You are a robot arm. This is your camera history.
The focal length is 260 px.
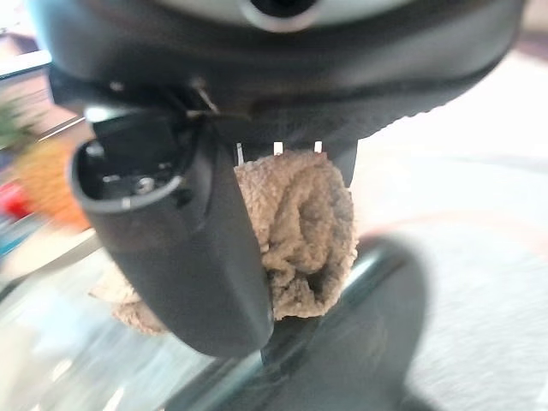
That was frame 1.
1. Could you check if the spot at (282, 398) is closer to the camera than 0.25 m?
yes
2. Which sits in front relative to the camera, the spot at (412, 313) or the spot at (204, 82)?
the spot at (204, 82)
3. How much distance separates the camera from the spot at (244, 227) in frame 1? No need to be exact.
approx. 0.07 m
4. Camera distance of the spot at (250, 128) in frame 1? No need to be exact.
approx. 0.06 m
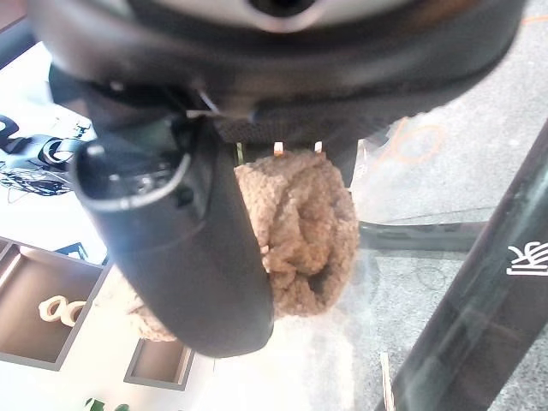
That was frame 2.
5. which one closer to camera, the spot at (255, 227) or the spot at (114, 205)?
the spot at (114, 205)
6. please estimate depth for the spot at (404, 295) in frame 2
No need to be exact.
approx. 0.61 m
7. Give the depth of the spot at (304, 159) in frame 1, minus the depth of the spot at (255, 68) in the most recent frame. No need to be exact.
0.03 m
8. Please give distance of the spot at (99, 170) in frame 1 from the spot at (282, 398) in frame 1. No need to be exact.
approx. 0.12 m
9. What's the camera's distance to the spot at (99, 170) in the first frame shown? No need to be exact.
approx. 0.06 m
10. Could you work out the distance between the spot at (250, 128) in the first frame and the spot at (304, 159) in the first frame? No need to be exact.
approx. 0.02 m
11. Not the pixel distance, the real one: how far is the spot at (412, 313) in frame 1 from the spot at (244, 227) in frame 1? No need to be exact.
approx. 0.10 m
